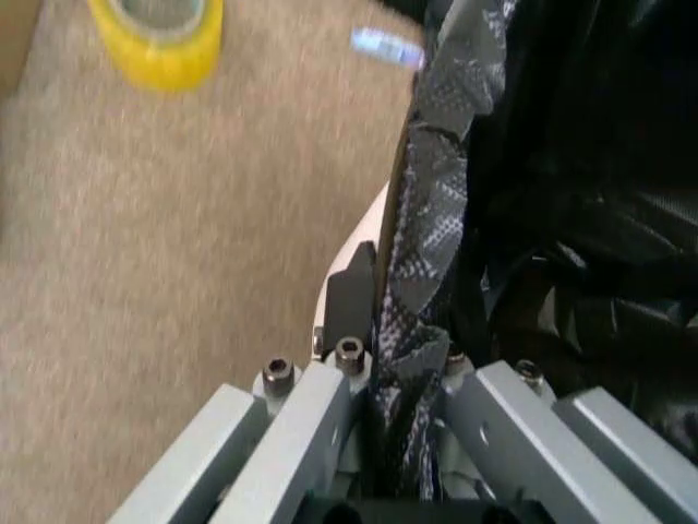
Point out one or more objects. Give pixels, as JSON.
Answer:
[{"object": "trash bin", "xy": [434, 207]}]

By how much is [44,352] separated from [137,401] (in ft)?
0.258

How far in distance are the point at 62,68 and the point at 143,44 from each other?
86 mm

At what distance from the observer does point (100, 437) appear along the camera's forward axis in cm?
29.5

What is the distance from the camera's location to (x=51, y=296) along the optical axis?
0.982 ft

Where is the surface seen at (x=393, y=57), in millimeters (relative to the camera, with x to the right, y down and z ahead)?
(59, -203, 463)

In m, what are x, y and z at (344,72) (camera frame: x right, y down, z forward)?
(-0.005, -0.180, 0.445)

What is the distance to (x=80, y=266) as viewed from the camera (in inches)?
12.25

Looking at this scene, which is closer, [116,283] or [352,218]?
[116,283]

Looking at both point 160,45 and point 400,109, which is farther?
point 400,109

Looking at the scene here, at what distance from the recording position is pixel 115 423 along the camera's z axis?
0.987 feet

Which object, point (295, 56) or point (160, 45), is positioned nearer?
point (160, 45)

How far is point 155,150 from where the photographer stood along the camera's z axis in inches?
13.91

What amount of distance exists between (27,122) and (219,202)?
0.559 ft

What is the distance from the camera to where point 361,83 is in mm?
451

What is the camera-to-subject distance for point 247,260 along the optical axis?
1.202ft

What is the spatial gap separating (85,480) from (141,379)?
69 millimetres

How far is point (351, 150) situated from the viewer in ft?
1.413
